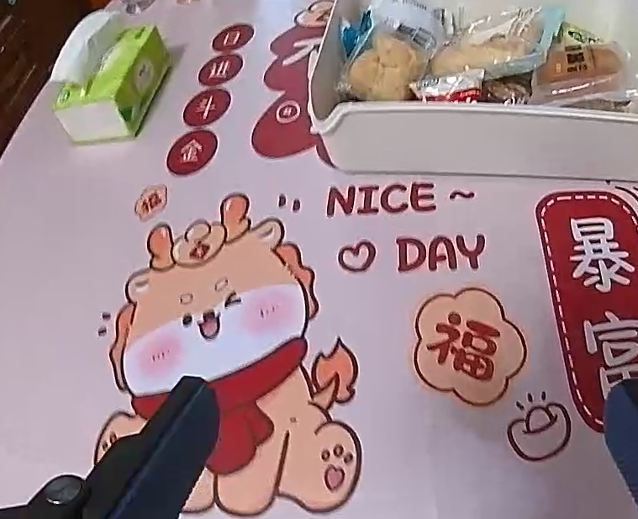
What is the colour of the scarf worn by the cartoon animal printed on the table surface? The scarf is red.
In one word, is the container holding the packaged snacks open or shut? Open
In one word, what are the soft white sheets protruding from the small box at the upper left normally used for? Wiping
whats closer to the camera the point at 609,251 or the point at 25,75 The point at 609,251
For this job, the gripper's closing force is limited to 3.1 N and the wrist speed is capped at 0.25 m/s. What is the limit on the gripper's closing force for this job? The limit is 3.1 N.
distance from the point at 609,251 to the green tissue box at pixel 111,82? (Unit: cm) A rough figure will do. 51 cm
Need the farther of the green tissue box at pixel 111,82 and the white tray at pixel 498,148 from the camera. The green tissue box
